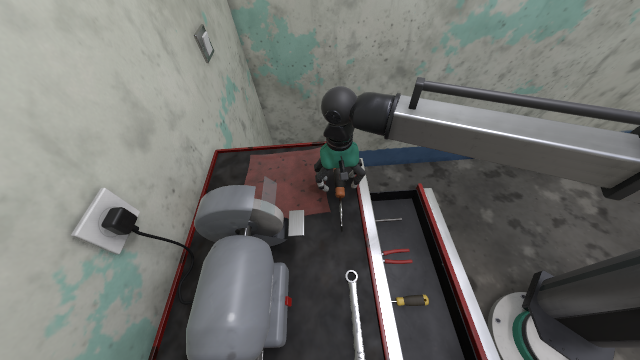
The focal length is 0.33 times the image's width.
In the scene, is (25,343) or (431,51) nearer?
(25,343)

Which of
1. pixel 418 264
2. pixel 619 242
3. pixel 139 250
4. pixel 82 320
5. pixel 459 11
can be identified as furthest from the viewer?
pixel 619 242

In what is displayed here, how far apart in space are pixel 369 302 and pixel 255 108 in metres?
1.143

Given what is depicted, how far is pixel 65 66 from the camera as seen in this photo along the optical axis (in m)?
0.334

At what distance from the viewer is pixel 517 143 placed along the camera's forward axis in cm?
33.3

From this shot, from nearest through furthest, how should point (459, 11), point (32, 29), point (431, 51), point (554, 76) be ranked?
point (32, 29) → point (459, 11) → point (431, 51) → point (554, 76)

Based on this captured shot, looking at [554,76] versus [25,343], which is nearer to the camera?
[25,343]

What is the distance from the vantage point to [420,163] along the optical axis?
1905 millimetres

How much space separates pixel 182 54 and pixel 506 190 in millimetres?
2117

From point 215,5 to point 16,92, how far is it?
80.1 cm

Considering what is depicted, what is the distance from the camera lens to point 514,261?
4.612 feet

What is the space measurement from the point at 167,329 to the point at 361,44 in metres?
1.305

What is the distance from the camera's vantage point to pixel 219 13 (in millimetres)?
889

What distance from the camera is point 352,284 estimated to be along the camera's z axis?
49.5 centimetres

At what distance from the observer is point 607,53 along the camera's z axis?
1229 mm

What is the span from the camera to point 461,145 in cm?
37.1

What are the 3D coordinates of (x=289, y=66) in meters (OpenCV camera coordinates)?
(-0.163, -0.606, 1.214)

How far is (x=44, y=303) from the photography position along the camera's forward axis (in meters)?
0.290

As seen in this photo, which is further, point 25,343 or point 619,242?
point 619,242

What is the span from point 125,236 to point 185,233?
7.30 inches

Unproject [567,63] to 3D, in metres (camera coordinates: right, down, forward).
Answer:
(1.376, -0.648, 1.265)

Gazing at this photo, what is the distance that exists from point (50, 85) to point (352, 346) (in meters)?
0.637

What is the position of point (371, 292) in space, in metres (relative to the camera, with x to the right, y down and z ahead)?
(0.111, 0.243, 0.491)
